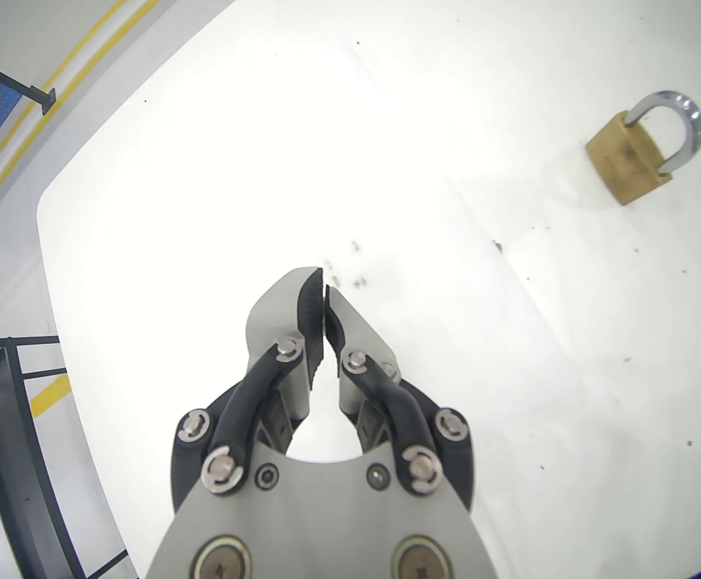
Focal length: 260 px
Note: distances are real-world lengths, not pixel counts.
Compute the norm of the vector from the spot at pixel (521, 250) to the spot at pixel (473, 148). 7.7 cm
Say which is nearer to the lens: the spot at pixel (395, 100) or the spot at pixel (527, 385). I'd say the spot at pixel (527, 385).
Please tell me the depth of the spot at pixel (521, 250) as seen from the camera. 16.3 cm from the camera.
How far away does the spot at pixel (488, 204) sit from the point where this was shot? 17.1 cm from the camera.
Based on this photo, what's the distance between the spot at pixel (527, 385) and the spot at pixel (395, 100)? My estimate is 21.8 cm.
